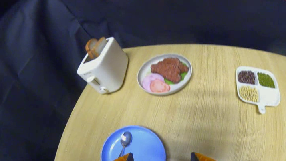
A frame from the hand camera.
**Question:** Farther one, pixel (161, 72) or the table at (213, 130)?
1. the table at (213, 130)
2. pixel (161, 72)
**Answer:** 2

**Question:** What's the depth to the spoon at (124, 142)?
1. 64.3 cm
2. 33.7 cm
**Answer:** 2

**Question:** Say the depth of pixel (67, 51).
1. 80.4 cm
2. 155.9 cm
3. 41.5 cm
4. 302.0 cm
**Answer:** 1

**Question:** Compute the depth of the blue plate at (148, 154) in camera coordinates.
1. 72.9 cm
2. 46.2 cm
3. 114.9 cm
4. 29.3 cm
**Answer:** 4

